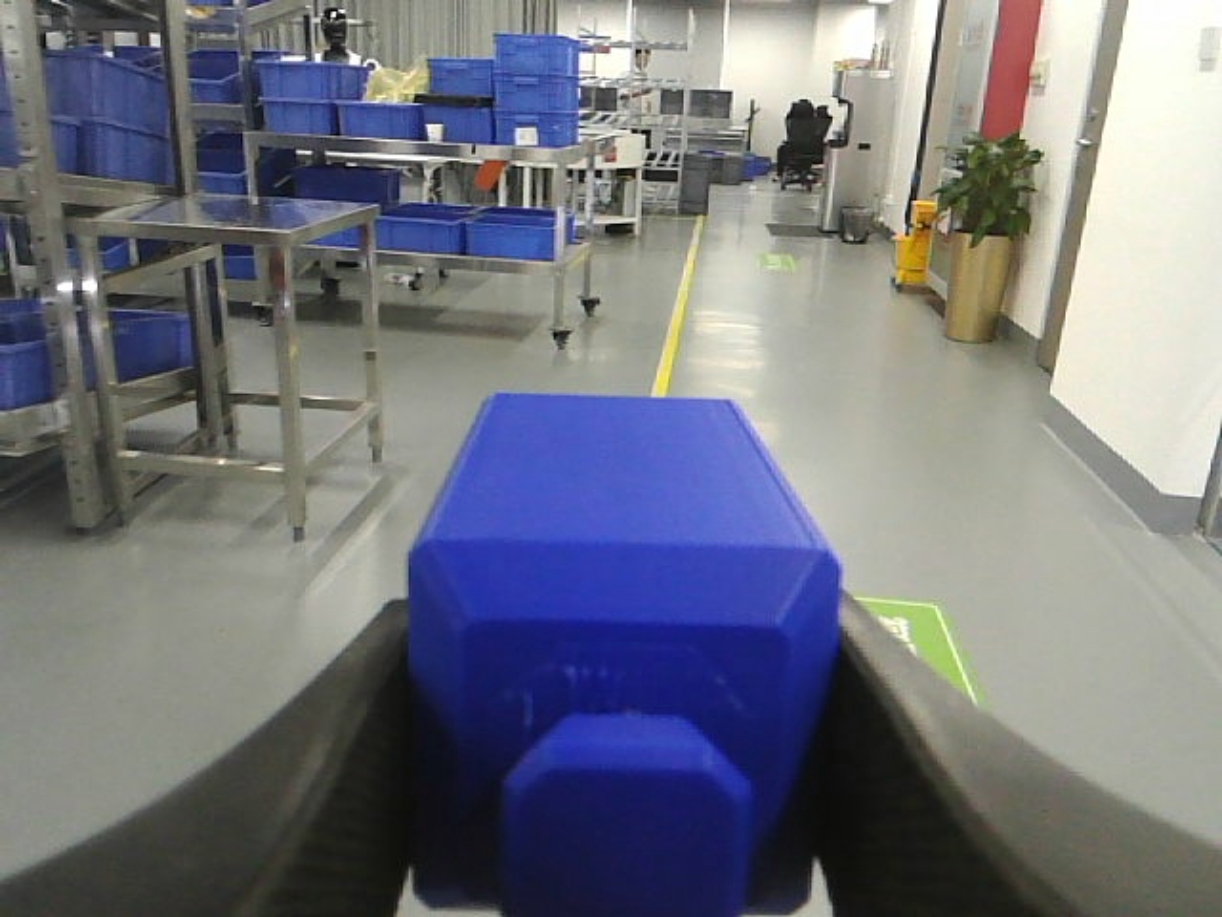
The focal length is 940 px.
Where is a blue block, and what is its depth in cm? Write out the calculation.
Position in the image: (617, 558)
Opposite edges: (410, 648), (836, 637)
Apparent size = sqrt((836 - 410)^2 + (648 - 637)^2) = 426 px
Physical size: about 4.4 cm
Depth = focal length * physical size / apparent size = 940 * 4.4 / 426 = 9.7 cm
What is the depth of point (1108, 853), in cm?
6.5
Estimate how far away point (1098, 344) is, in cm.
312.7
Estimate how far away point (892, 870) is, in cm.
8.2
